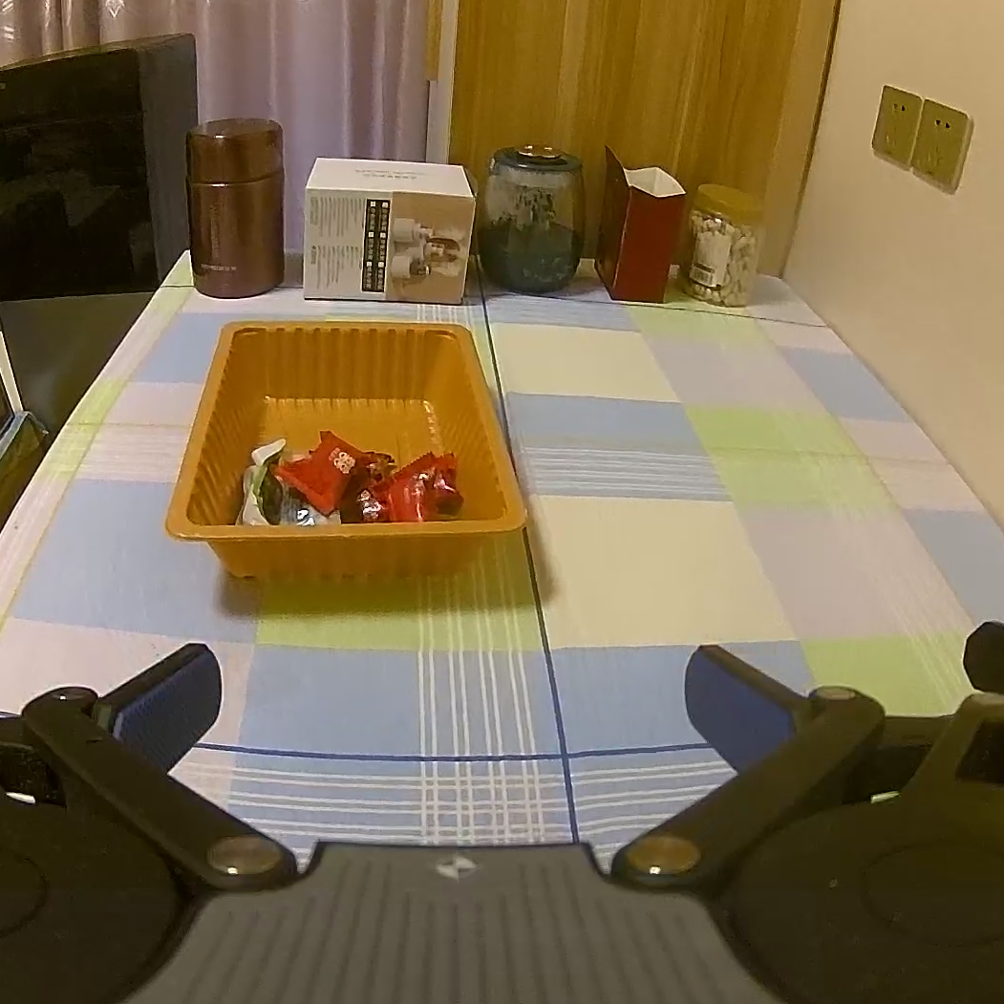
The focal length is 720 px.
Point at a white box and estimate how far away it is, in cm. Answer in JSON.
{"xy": [385, 228], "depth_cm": 73.1}
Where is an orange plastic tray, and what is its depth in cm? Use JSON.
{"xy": [406, 392], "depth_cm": 62.5}
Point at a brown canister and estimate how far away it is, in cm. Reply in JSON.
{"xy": [231, 155], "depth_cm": 68.2}
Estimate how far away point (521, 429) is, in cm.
60.6
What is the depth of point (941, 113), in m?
0.56
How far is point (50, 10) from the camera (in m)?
1.23
